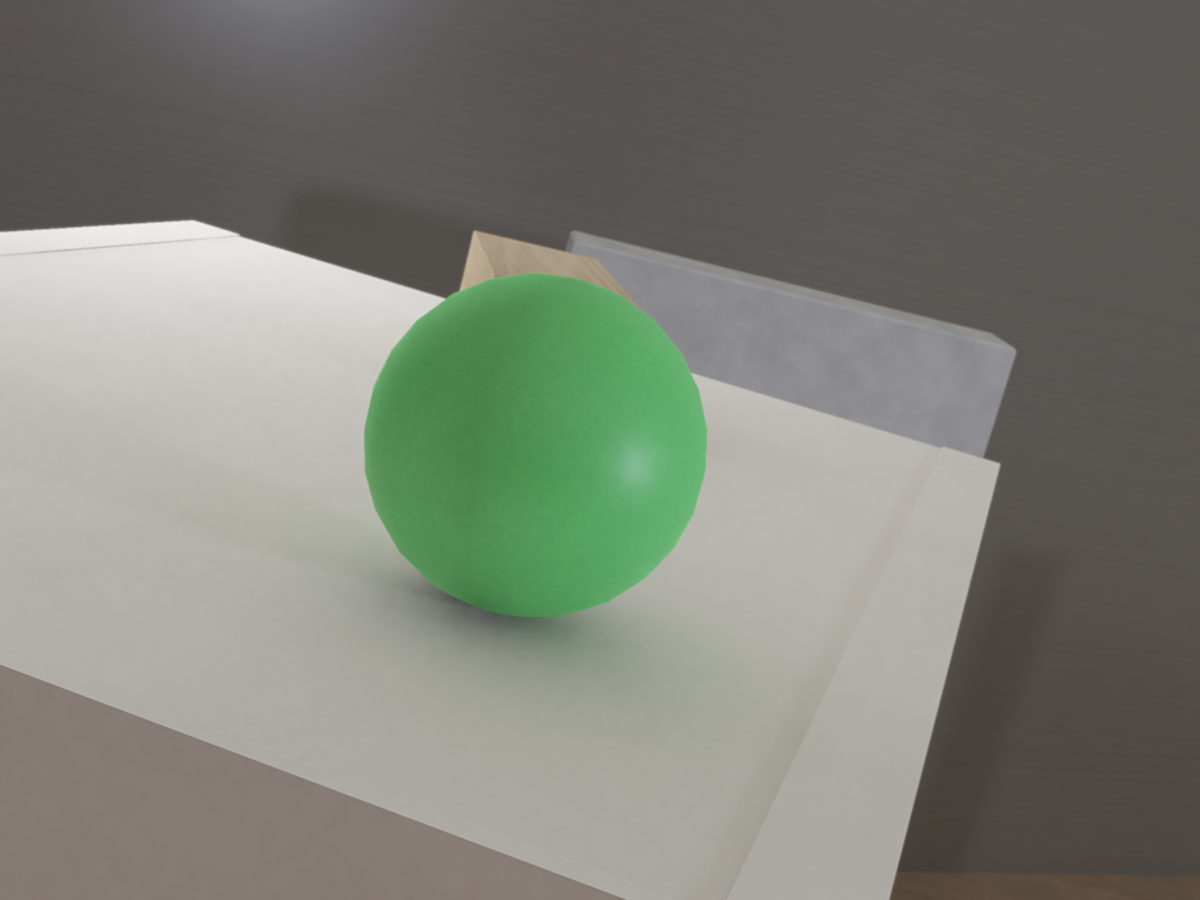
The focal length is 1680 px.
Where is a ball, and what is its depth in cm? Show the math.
Position in the image: (535, 445)
Edges: (535, 273), (535, 616)
Apparent span = 616 - 273 = 343 px
Physical span: about 4.7 cm
Depth = focal length * physical span / apparent span = 1680 * 4.7 / 343 = 23.0 cm
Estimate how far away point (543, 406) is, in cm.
21.4
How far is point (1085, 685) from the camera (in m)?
4.14
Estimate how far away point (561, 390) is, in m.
0.21
